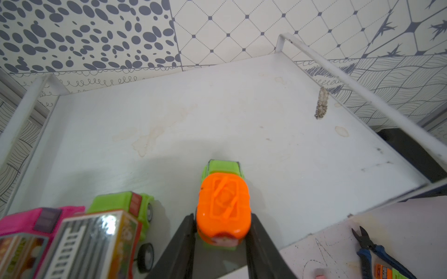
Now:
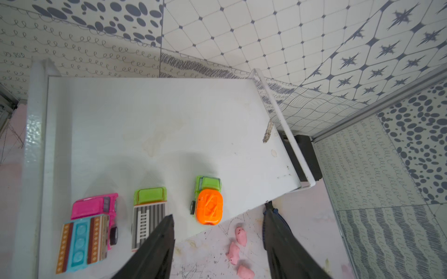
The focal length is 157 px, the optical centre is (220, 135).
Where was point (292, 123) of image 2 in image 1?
[368, 116]
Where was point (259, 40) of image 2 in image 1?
[283, 14]
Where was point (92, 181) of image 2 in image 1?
[64, 193]
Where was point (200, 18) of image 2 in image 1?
[210, 17]
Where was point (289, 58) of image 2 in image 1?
[333, 22]
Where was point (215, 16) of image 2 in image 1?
[224, 8]
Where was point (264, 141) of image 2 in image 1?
[318, 117]
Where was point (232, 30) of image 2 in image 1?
[247, 16]
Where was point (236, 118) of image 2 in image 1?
[265, 95]
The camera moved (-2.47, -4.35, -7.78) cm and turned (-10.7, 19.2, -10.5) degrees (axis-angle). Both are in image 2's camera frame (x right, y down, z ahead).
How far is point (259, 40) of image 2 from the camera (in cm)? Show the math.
Match in image 1: (283, 14)
Lens distortion: small, but non-square pixels can throw off triangulation
Estimated depth ≈ 35.5 cm
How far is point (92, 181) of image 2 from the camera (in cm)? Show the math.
Match in image 1: (64, 193)
Lens distortion: small
Corrected for the turn = (64, 193) rotated by (10.7, -19.2, 10.5) degrees = (-99, 135)
Parallax in x = -99 - 92 = -191 px
Pixels from centre = -99 - 220 = -319 px
Depth = (focal length * move right - pixels from centre * move ahead) / parallax = (157 * (-2.47) - (-319) * (-7.78)) / (-191) = (-387.79 - 2481.82) / (-191) = -2869.61 / (-191) = 15.0 cm
